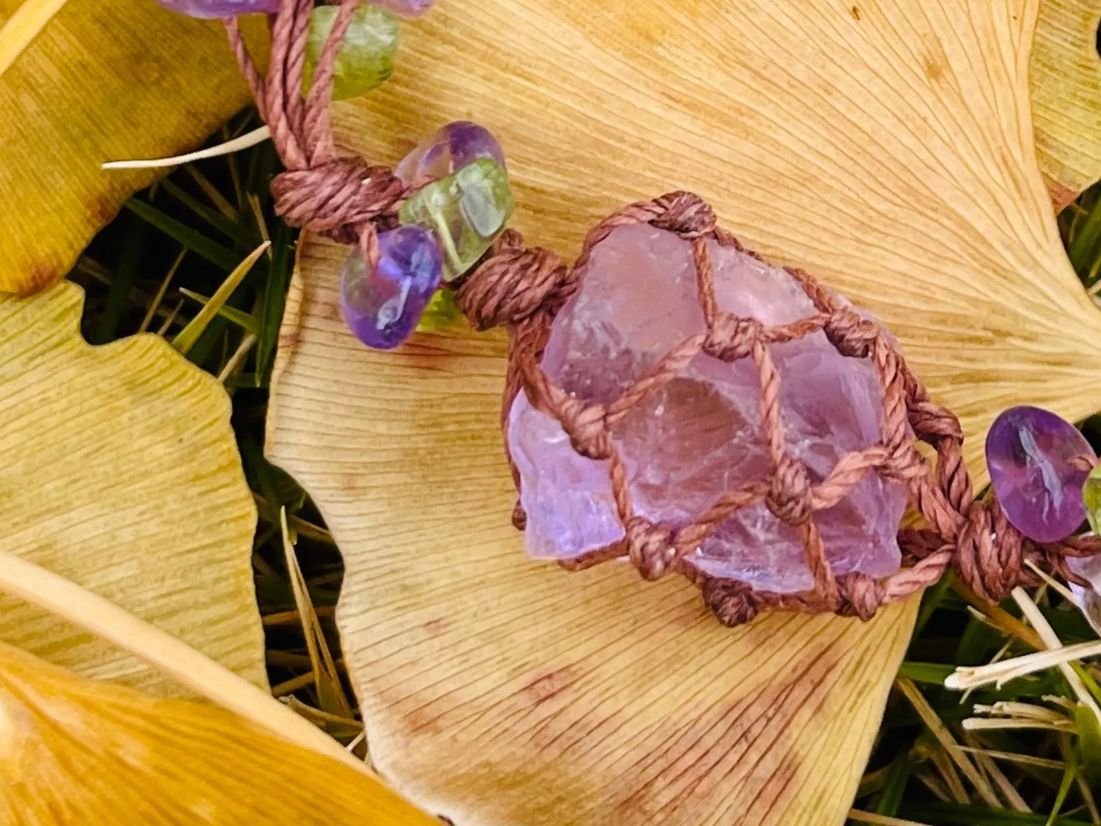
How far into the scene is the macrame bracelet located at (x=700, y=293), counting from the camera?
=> It's roughly 17.4 centimeters from the lens.
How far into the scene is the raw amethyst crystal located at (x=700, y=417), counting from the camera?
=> It's roughly 17.8 centimeters from the lens.
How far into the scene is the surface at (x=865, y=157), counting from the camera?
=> It's roughly 18.5 centimeters from the lens.
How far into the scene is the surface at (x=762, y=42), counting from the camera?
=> It's roughly 18.3 centimeters from the lens.
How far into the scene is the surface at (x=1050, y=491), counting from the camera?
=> It's roughly 17.8 centimeters from the lens.
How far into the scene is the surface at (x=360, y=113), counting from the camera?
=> It's roughly 18.5 centimeters from the lens.
